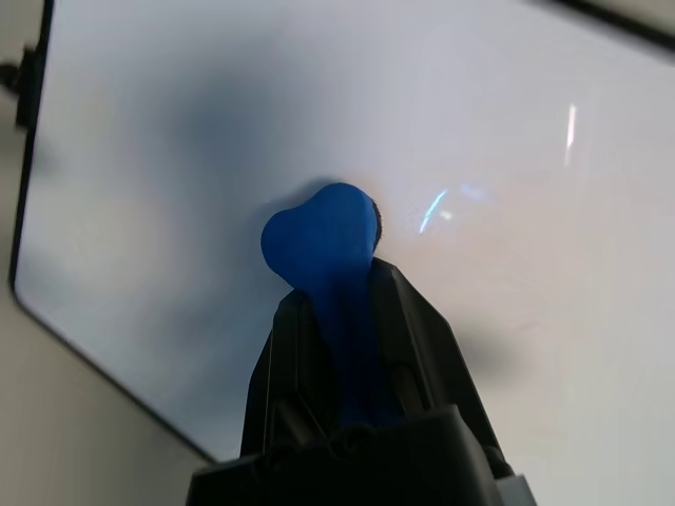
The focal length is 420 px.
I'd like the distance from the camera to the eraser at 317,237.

12.0 cm

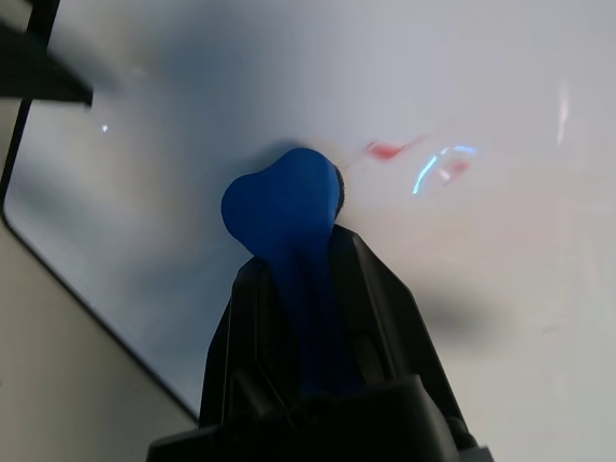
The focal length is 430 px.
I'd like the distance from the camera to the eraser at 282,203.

12.2 cm

